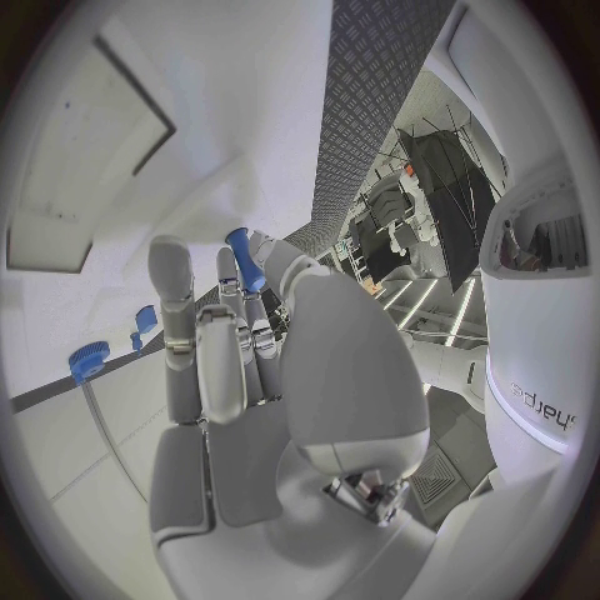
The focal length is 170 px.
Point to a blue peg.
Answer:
(244, 259)

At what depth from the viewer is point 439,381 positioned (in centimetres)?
31.0
